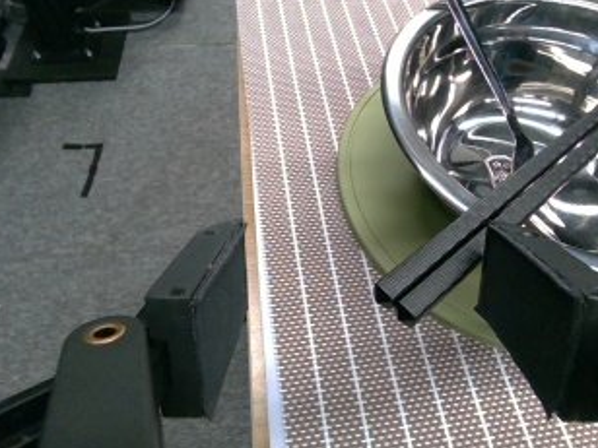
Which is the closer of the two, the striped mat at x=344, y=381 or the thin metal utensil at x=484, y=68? The striped mat
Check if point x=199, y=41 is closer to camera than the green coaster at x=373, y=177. No
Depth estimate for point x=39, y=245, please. 96.1 cm
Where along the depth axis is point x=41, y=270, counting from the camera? 92.8 cm
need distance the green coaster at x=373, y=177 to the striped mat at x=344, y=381 8.3 cm
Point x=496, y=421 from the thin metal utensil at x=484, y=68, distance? 13.3 cm
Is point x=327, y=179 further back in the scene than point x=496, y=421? Yes
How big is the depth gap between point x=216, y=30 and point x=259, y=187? 116.7 cm
